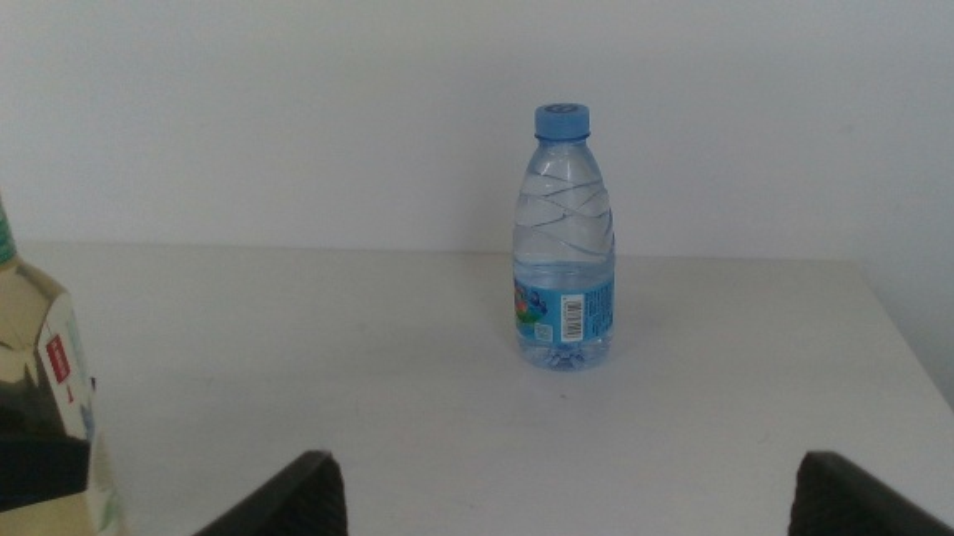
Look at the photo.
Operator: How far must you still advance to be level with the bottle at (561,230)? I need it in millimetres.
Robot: 339
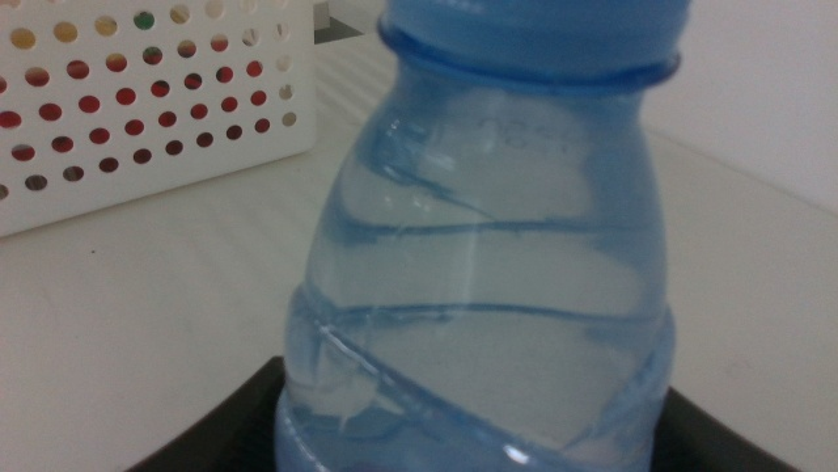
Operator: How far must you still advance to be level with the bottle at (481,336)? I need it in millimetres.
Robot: 116
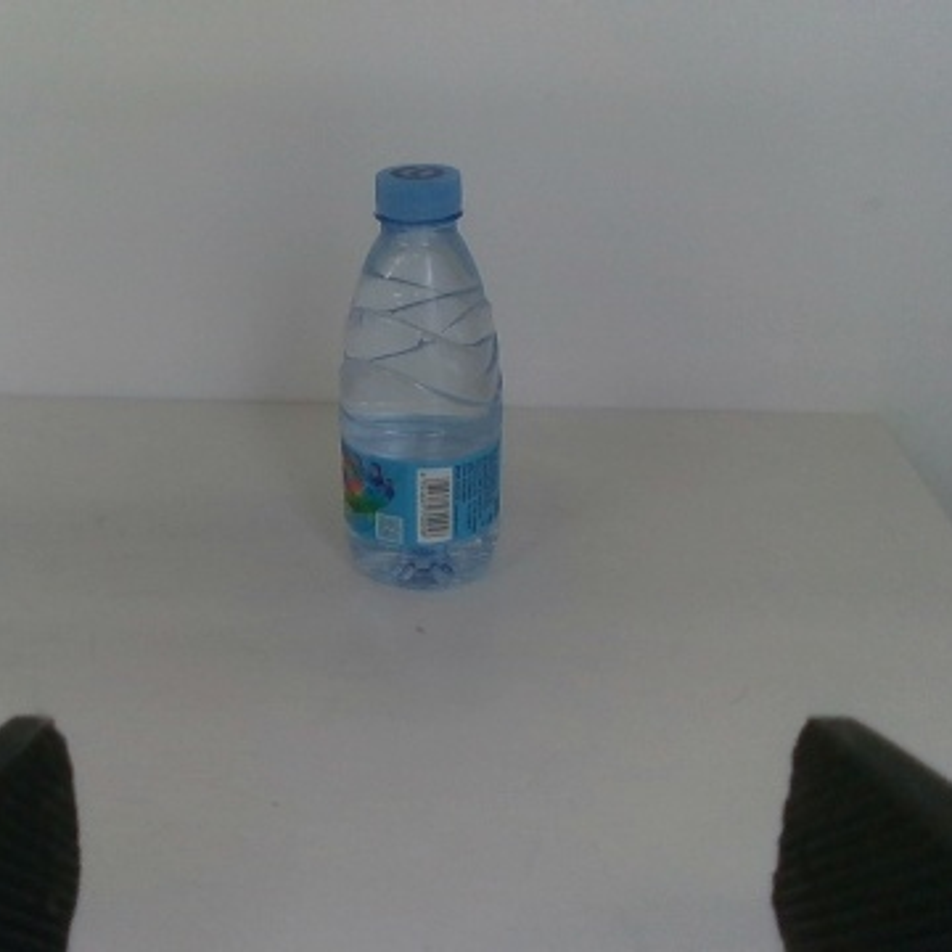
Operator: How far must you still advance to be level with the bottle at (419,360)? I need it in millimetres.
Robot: 339
